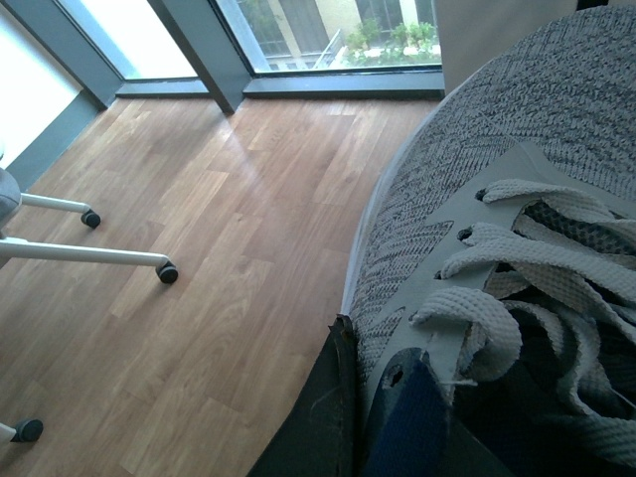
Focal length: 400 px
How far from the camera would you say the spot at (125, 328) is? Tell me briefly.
From the lens, the spot at (125, 328) is about 1002 millimeters away.
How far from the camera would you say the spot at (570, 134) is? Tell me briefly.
From the lens, the spot at (570, 134) is about 111 millimeters away.
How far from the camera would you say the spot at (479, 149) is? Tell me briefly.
From the lens, the spot at (479, 149) is about 117 millimeters away.
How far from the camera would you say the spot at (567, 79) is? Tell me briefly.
From the lens, the spot at (567, 79) is about 122 millimeters away.
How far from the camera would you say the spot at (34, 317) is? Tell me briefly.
From the lens, the spot at (34, 317) is about 1158 millimeters away.
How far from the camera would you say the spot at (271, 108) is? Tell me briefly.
From the lens, the spot at (271, 108) is about 1362 millimeters away.
